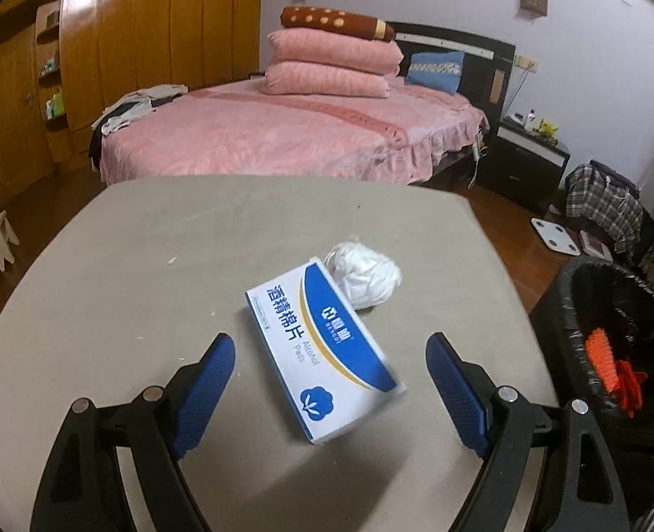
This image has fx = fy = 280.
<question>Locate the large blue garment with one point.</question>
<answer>I'd need a view that shows the large blue garment, and this one doesn't.</answer>
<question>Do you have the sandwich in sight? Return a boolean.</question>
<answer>false</answer>
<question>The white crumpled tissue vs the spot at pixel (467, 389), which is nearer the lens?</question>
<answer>the spot at pixel (467, 389)</answer>
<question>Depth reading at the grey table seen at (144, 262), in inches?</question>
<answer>about 9.3 inches</answer>
